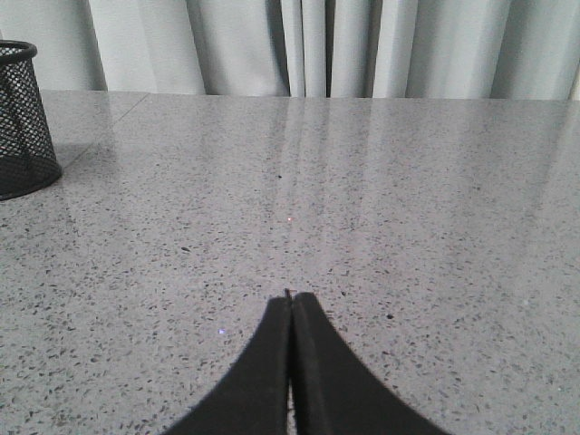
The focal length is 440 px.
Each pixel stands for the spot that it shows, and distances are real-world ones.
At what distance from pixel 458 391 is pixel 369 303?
60 millimetres

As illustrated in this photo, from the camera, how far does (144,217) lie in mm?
304

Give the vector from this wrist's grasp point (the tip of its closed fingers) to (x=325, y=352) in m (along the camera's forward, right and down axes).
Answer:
(-0.034, 0.005, -0.005)

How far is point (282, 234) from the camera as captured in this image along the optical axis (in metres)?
0.288

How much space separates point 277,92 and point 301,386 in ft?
1.923

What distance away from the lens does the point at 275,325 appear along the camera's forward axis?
0.310 ft

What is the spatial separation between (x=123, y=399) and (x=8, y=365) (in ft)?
0.187

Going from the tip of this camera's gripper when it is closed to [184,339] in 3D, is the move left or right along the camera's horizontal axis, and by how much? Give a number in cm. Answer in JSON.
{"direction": "left", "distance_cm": 5.1}

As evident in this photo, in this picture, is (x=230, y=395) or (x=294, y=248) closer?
(x=230, y=395)

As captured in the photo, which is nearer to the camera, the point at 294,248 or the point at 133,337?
the point at 133,337

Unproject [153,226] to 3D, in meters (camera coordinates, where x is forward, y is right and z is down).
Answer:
(0.294, -0.093, 0.012)

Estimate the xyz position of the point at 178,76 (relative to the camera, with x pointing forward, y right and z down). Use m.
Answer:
(0.591, -0.152, -0.174)

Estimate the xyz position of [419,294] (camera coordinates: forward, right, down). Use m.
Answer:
(0.238, 0.067, 0.046)

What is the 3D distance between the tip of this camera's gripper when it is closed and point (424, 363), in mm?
105

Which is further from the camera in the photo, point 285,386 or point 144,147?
point 144,147

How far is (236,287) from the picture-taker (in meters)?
0.240

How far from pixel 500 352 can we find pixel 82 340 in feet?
0.627

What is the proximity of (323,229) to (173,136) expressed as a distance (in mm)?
225

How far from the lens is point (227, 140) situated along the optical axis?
1.439ft

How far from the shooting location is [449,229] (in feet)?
0.975

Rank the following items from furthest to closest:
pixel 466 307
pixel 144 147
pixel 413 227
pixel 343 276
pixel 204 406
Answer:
1. pixel 144 147
2. pixel 413 227
3. pixel 343 276
4. pixel 466 307
5. pixel 204 406

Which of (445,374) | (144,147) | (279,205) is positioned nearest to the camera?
(445,374)

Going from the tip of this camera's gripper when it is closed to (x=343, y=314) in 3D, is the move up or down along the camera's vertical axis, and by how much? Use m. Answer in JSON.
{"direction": "down", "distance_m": 0.022}

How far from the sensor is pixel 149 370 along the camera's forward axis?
0.191m

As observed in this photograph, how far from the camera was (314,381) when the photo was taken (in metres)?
0.075

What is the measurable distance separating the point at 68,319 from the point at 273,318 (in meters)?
0.161

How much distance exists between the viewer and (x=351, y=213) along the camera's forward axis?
31.4 cm
